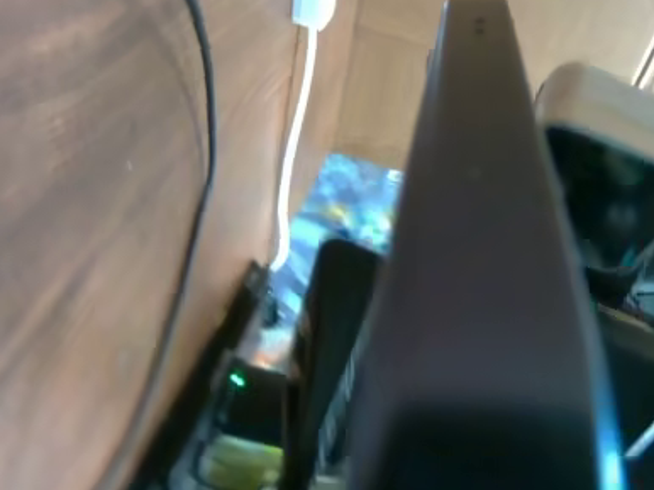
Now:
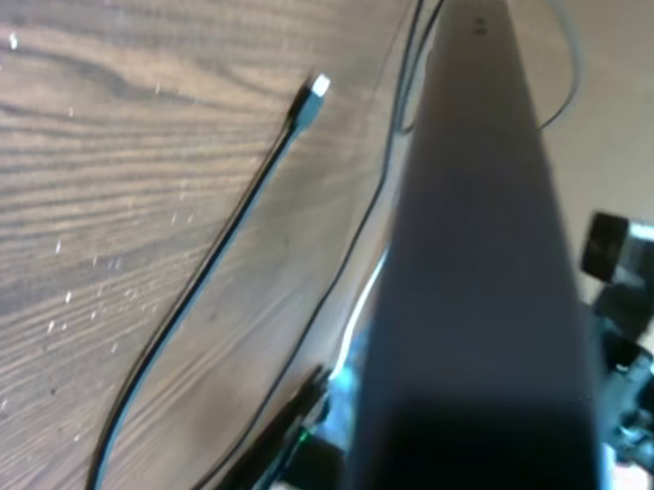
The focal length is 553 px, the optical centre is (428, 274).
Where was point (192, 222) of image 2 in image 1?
out of view
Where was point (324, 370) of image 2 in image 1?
[260, 267]
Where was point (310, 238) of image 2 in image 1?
[81, 152]
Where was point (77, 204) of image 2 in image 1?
out of view
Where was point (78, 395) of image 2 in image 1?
out of view
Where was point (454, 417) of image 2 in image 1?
on the gripper
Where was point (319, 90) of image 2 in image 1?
out of view
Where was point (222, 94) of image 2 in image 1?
out of view
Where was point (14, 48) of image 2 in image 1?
out of view
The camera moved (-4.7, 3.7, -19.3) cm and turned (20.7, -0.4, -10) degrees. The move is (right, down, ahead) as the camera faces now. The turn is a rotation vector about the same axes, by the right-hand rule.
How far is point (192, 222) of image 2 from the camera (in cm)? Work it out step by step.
In image 1: out of view, so can't triangulate
Depth ≈ 23.9 cm
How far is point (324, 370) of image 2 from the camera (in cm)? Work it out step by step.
In image 1: (260, 267)
Lens distortion: small
Corrected for the turn = (260, 267) rotated by (-20.7, 0.4, 10) degrees = (241, 442)
Parallax in x = 241 - 324 = -83 px
Pixels from centre = 241 - 428 = -187 px
Depth = (focal length · move right - pixels from centre · move ahead) / parallax = (553 · (-4.7) - (-187) · (-19.3)) / (-83) = (-2599.1 - 3609.1) / (-83) = -6208.2 / (-83) = 74.8 cm
